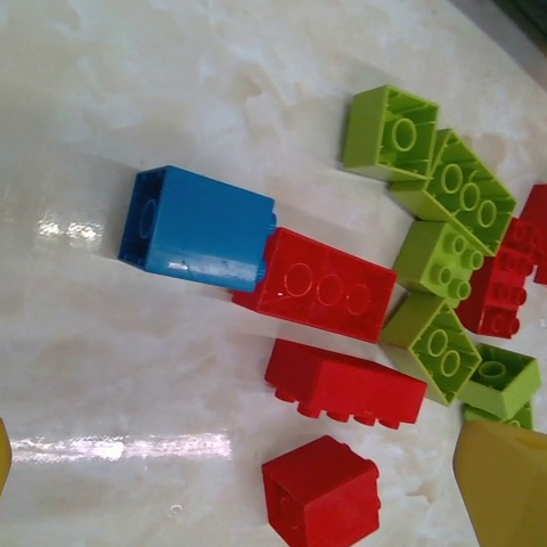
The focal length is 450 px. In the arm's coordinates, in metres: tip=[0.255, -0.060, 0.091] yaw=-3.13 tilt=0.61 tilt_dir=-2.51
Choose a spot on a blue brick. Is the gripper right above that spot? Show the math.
Blue brick: at (198, 228)
Spot straight below the gripper: (123, 348)
Error right in the image: about 0.014 m
Error up in the image: about 0.044 m
Image right, in the arm's axes = (cos(yaw), sin(yaw)) = (cos(-3.13), sin(-3.13)) = (-1.000, -0.012)
Image up, in the arm's axes = (-sin(yaw), cos(yaw)) = (0.012, -1.000)
Move = error right * image right + error up * image up = 0.014 * (-1.000, -0.012) + 0.044 * (0.012, -1.000) = (-0.013, -0.044) m
Target = tip + move = (0.255, -0.060) + (-0.013, -0.044) = (0.242, -0.104) m
Distance to move = sqrt((-0.013)^2 + (-0.044)^2) = 0.046 m
Lined up (within 0.02 m)? 0.046 >= 0.02, so no
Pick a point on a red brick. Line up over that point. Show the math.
Red brick: at (321, 285)
Spot straight below the gripper: (123, 348)
Error right in the image: about 0.070 m
Error up in the image: about 0.021 m
Image right, in the arm's axes = (cos(yaw), sin(yaw)) = (cos(-3.13), sin(-3.13)) = (-1.000, -0.012)
Image up, in the arm's axes = (-sin(yaw), cos(yaw)) = (0.012, -1.000)
Move = error right * image right + error up * image up = 0.070 * (-1.000, -0.012) + 0.021 * (0.012, -1.000) = (-0.070, -0.022) m
Target = tip + move = (0.255, -0.060) + (-0.070, -0.022) = (0.185, -0.082) m
Distance to move = sqrt((-0.070)^2 + (-0.022)^2) = 0.073 m
Already lined up (within 0.02 m)? 0.073 >= 0.02, so no
